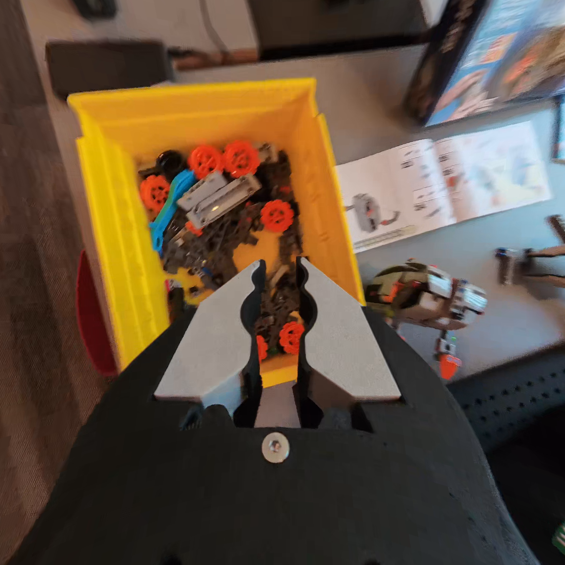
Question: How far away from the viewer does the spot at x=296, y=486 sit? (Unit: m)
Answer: 0.04 meters

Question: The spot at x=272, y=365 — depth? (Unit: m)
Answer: 0.28 meters

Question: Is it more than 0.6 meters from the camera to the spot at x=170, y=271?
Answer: no

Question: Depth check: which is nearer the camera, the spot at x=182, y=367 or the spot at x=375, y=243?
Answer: the spot at x=182, y=367

